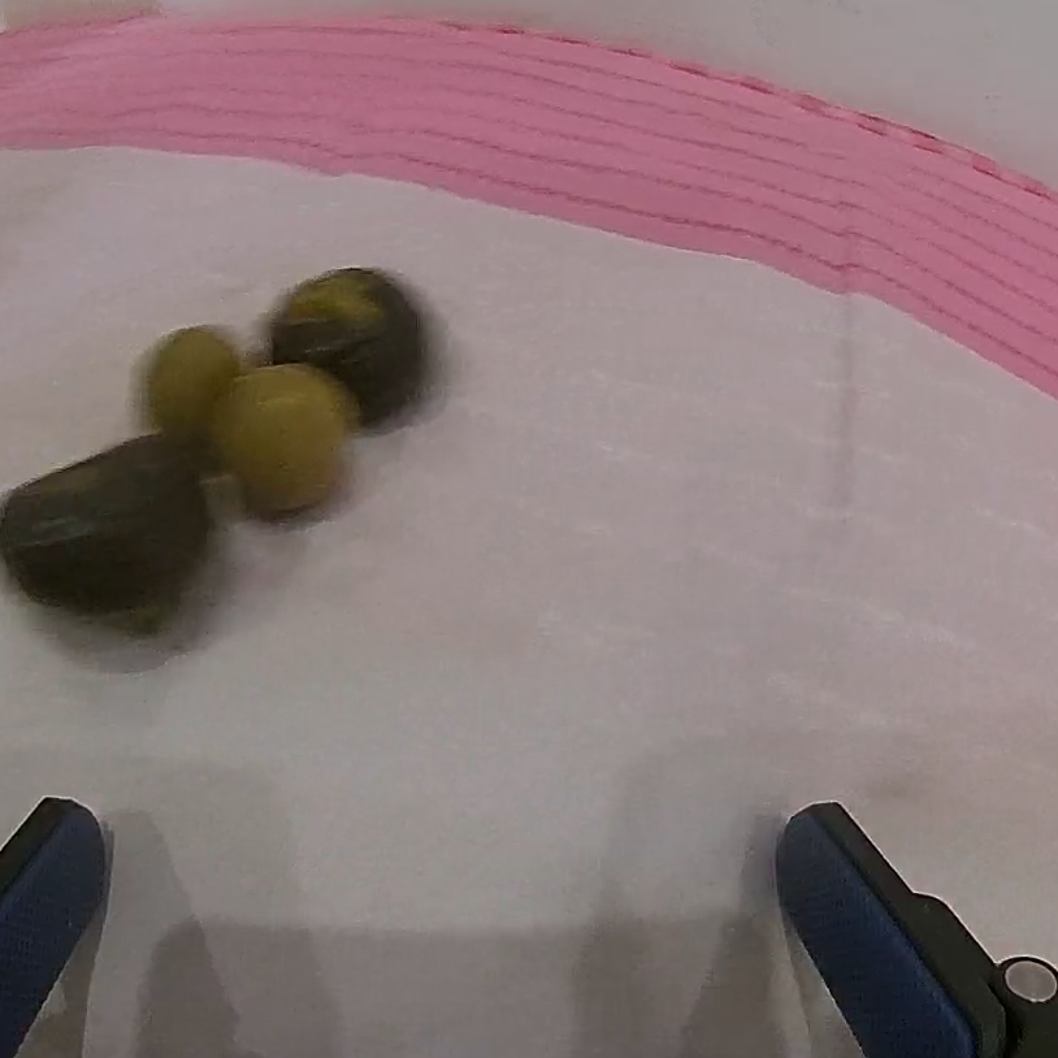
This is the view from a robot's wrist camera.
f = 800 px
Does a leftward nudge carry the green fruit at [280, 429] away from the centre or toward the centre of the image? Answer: away from the centre
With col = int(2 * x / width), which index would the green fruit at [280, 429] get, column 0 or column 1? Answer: column 0
